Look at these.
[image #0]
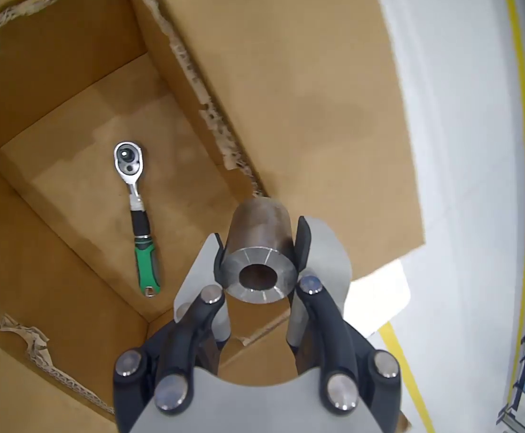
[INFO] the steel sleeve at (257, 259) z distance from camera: 10.2 cm
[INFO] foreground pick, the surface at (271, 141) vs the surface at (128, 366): The surface at (128, 366)
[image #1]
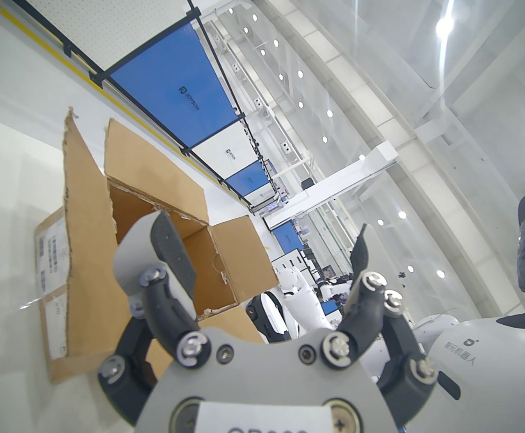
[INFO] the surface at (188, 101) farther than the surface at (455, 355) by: 206.3 cm
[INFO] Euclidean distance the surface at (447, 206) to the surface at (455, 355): 525.2 cm
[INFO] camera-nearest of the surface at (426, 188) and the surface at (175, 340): The surface at (175, 340)
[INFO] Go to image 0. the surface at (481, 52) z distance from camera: 119.5 cm
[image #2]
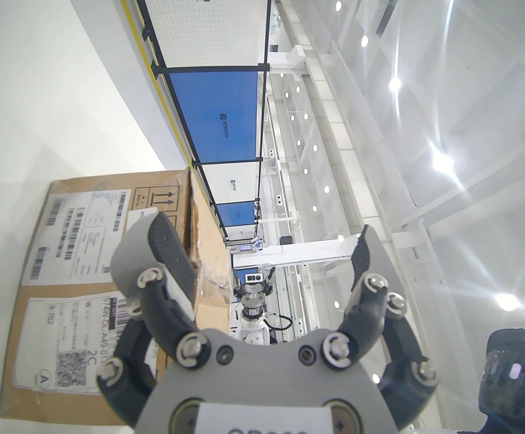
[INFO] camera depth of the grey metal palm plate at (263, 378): 5.3 cm
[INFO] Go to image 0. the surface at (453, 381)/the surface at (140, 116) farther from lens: The surface at (453, 381)
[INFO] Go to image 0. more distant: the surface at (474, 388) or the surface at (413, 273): The surface at (474, 388)
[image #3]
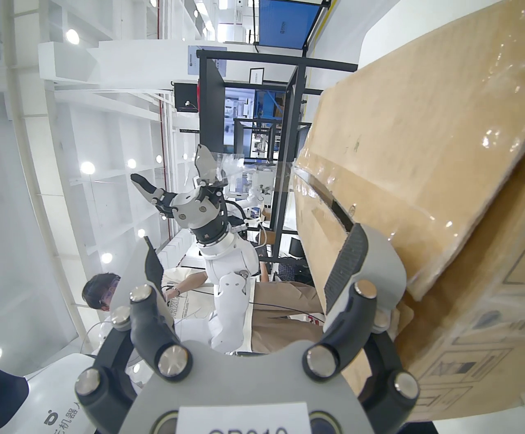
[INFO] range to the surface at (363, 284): 7.4 cm
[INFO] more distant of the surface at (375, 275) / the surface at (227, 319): The surface at (227, 319)
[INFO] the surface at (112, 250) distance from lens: 411.8 cm
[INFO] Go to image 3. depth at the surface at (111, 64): 287.2 cm
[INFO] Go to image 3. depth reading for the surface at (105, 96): 356.1 cm
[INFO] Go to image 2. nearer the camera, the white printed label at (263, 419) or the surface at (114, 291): The white printed label at (263, 419)
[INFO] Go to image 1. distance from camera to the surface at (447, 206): 409.1 cm
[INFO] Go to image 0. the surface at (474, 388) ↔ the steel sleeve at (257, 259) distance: 369.7 cm
